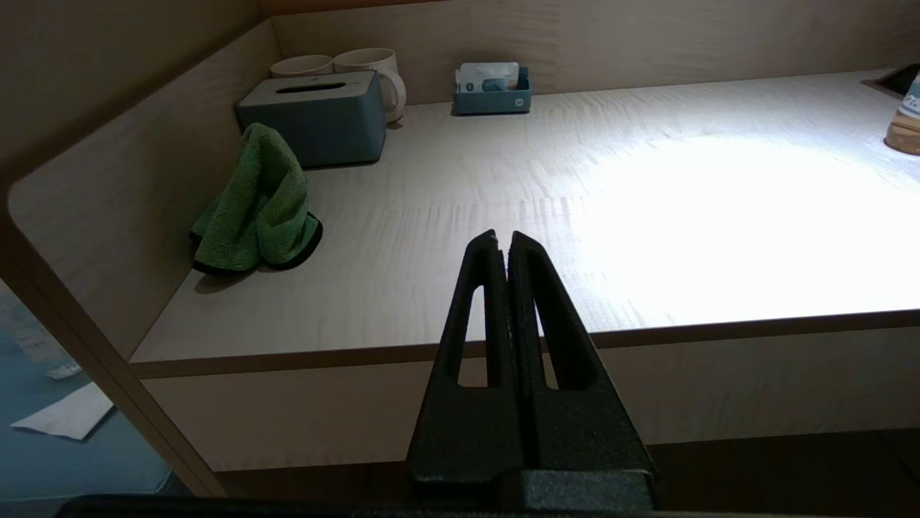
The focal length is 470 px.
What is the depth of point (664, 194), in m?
0.497
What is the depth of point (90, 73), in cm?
36.1
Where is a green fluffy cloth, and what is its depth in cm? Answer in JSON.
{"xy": [256, 227], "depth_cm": 43.6}
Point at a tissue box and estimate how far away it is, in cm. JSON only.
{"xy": [324, 110], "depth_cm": 55.2}
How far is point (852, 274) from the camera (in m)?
0.384
